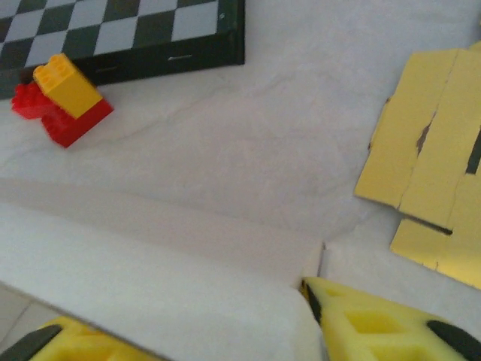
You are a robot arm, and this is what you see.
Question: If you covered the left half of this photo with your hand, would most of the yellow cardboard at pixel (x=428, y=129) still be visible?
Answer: Yes

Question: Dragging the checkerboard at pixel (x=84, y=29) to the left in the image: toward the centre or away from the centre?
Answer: Away from the centre

